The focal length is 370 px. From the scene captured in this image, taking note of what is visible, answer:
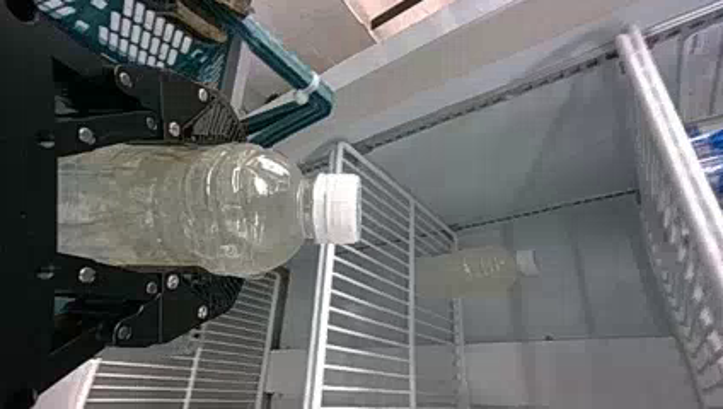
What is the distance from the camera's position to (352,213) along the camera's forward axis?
0.498 feet

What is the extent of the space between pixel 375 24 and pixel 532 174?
90.8 centimetres

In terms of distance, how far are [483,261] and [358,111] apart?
23.4 centimetres

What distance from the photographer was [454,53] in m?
0.324

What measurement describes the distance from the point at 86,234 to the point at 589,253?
1.960 ft

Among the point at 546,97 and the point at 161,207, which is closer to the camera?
the point at 161,207

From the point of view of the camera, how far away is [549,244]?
0.578 m

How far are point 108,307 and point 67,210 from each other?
0.044 meters

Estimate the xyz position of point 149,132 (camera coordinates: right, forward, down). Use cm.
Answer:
(-7.4, 12.5, -2.4)

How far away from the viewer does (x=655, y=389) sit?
1.431ft

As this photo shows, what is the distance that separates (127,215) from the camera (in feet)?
0.457

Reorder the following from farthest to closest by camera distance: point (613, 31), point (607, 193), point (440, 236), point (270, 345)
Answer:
point (270, 345), point (440, 236), point (607, 193), point (613, 31)

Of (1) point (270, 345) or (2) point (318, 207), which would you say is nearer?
(2) point (318, 207)

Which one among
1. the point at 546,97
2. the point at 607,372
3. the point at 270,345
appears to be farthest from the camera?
the point at 270,345

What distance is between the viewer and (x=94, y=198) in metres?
0.137

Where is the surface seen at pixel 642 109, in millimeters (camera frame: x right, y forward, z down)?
(187, 250, -63)

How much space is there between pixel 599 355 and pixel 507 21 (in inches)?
17.12

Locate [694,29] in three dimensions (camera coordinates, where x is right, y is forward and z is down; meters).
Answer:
(0.260, 0.292, -0.138)

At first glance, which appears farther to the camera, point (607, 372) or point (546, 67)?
point (607, 372)

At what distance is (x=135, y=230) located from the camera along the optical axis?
0.140m

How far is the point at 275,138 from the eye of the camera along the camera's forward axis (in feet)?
0.845

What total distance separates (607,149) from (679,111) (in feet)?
0.247

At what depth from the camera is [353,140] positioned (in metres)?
0.440
